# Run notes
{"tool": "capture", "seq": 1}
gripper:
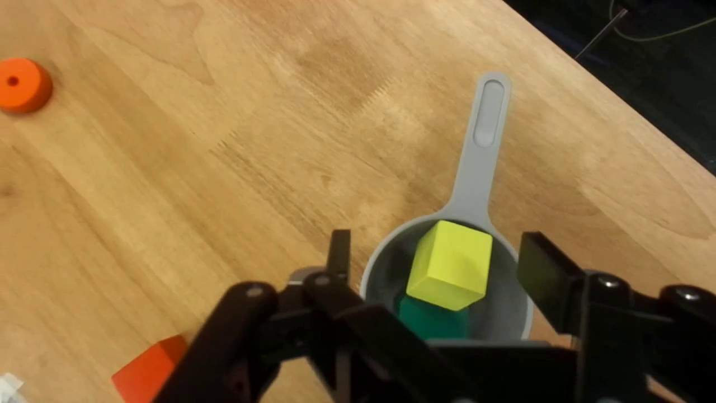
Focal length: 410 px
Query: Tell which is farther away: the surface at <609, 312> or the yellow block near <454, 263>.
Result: yellow block near <454, 263>
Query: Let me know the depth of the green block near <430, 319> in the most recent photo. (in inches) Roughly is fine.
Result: 9
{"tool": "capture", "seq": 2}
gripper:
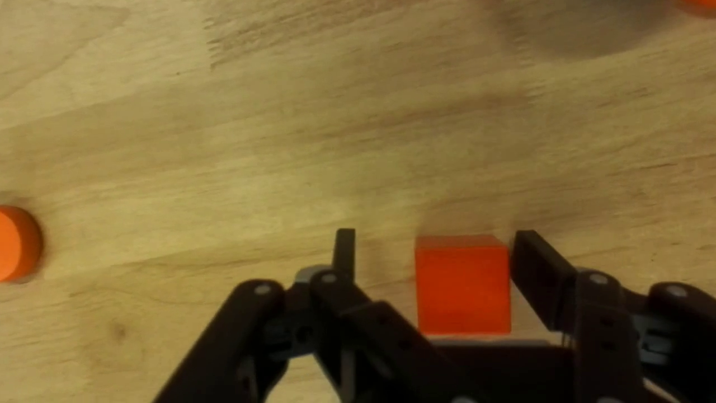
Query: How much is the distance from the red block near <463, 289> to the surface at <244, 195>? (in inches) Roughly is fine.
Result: 4
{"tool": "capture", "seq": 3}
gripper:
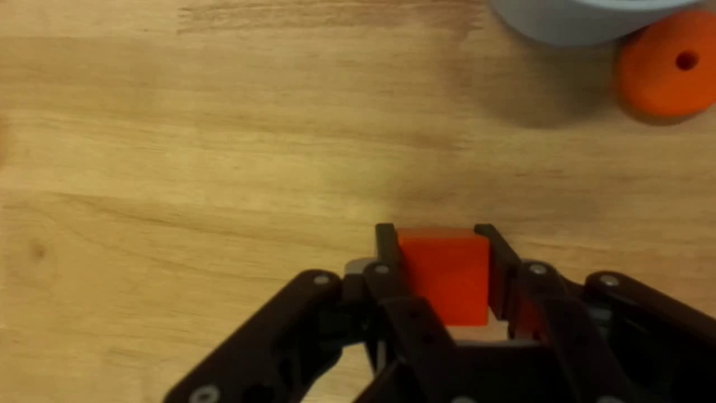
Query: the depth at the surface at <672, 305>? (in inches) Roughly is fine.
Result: 4
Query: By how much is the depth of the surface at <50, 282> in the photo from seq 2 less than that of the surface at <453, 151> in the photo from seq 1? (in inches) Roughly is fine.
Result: 3
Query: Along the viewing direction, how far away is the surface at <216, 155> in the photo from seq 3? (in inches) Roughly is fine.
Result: 8
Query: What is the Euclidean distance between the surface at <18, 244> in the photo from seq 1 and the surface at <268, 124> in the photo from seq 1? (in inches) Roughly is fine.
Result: 7
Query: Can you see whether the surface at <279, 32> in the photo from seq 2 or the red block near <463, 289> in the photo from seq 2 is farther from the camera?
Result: surface at <279, 32> in the photo from seq 2
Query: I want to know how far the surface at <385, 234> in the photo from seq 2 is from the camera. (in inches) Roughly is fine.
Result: 7
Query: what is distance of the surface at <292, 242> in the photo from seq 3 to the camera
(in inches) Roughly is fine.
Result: 7
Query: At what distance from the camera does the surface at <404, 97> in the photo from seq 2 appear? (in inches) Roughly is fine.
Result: 7
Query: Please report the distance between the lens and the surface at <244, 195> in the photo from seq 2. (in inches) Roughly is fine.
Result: 7
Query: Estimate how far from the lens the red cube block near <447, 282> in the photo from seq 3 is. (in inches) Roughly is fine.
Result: 6
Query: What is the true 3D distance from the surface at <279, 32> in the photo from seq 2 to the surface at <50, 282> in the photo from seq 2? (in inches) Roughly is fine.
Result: 7
